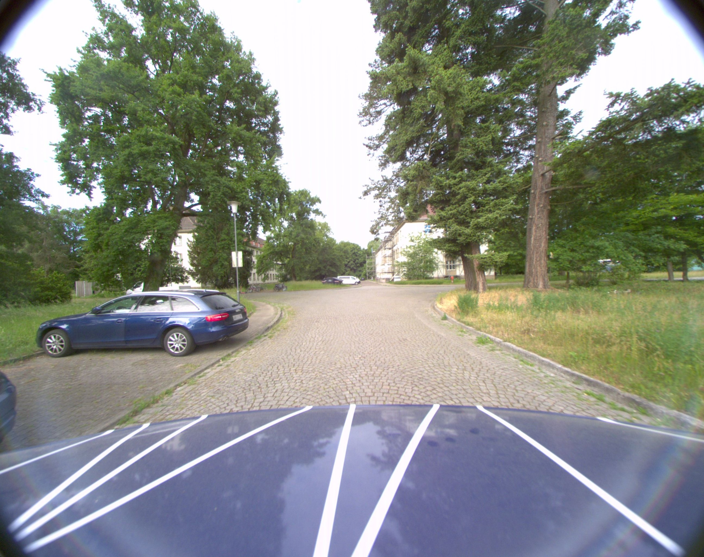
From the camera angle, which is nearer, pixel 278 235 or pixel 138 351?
pixel 138 351

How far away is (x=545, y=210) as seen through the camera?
11820mm

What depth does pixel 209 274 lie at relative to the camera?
38163 mm

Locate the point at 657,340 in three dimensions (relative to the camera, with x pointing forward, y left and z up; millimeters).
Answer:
(4302, -5290, -1031)

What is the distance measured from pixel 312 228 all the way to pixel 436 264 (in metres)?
29.7

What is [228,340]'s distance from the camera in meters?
5.79

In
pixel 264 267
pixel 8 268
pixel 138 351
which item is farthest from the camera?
pixel 264 267

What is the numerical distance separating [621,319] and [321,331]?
7.46 meters

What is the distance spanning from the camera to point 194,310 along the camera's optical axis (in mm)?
5529

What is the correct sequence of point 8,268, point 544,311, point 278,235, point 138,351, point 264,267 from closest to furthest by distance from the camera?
point 138,351 < point 544,311 < point 8,268 < point 278,235 < point 264,267

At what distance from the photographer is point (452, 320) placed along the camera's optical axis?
876cm

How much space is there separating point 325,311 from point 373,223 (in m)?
8.23

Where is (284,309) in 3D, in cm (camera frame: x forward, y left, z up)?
(1431, 400, -164)

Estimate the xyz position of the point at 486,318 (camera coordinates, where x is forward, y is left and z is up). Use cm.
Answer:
(750, -403, -113)

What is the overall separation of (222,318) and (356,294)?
61.2 ft

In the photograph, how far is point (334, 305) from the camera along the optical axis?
15.0m

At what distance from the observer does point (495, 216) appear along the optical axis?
10757 mm

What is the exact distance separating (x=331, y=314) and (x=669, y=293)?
1600 cm

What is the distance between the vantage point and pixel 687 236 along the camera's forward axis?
54.3 feet

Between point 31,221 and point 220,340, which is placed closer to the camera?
point 220,340

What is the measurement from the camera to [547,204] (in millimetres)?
11765

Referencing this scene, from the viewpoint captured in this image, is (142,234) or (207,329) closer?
(207,329)

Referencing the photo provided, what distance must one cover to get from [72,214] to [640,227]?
105m
